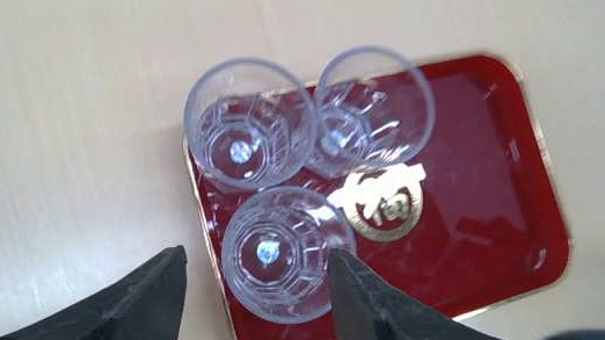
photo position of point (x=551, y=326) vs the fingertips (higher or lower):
Lower.
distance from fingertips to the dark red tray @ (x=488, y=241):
0.223 m.
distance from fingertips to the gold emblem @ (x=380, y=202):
0.168 m.
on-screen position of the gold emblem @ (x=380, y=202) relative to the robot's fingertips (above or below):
Above.
